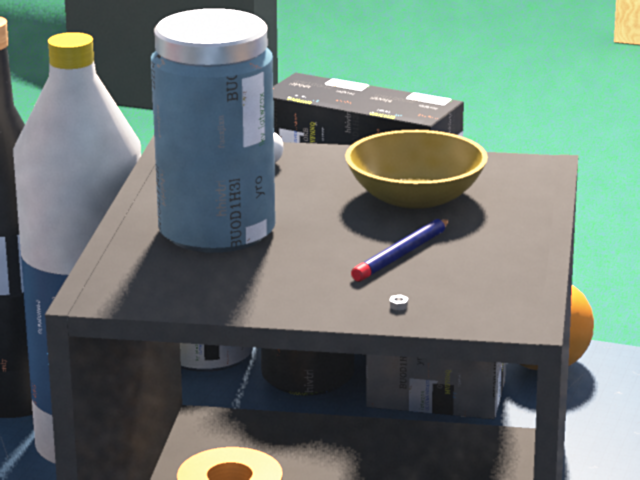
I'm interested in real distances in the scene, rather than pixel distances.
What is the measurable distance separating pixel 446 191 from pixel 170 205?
178 mm

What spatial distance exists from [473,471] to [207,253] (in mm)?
296

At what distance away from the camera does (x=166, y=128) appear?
1.240m

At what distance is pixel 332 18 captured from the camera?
4.404m

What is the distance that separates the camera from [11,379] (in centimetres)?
153.3

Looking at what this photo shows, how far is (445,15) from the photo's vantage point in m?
4.417

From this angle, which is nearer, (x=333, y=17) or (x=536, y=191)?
(x=536, y=191)

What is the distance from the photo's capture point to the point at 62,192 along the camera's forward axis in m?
1.389

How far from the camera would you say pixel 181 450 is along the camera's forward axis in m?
1.475

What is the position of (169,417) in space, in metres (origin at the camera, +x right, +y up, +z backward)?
(-0.110, -0.130, -1.492)

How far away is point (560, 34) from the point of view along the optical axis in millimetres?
4295

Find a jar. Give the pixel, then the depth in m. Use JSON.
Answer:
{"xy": [213, 130], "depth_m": 1.228}

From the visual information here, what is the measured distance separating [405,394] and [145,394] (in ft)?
0.757

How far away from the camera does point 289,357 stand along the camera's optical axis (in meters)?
1.558

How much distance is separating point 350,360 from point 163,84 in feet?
1.361

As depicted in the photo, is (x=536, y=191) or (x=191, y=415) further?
(x=191, y=415)

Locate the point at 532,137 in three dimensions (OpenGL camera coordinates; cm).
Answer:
(39.1, 18.9, -375.8)

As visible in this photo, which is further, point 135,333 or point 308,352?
point 308,352
